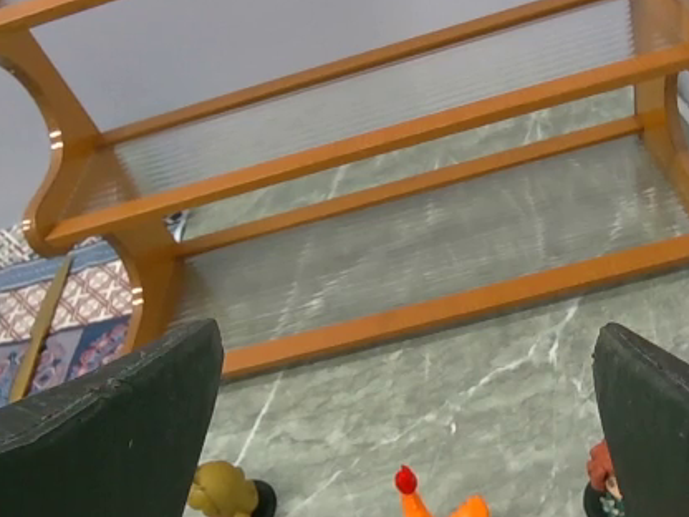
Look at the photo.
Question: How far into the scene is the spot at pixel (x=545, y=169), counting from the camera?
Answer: 23.6 inches

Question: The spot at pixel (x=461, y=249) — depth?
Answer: 22.2 inches

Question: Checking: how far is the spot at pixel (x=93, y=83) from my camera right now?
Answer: 30.3 inches

